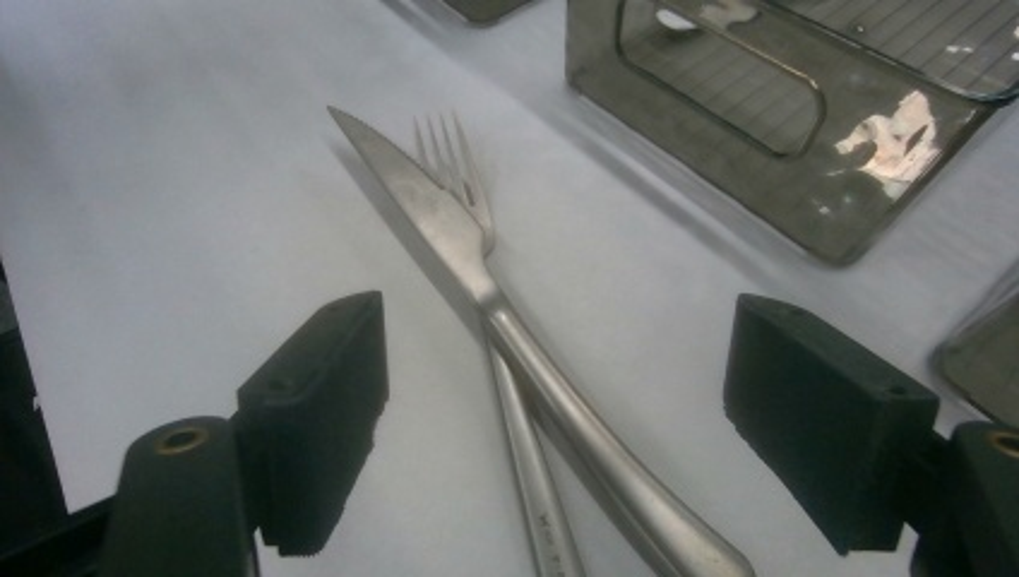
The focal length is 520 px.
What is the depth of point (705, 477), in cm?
15.8
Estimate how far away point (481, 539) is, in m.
0.15
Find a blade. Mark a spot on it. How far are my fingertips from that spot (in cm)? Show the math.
Where the fingertips would meet: at (549, 328), depth ≈ 11.2 cm
Blade: at (443, 222), depth ≈ 19.6 cm
Forward = object depth - fingertip depth = 19.6 - 11.2 = 8.4 cm
Right of the fingertips ≈ -3.3 cm
Down from the fingertips ≈ -3.4 cm
Total distance = sqrt(forward^2 + right^2 + down^2) = sqrt(8.4^2 + (-3.3)^2 + (-3.4)^2) = 9.6 cm
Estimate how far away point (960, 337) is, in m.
0.16
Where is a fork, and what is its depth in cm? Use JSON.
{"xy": [450, 167], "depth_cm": 22.9}
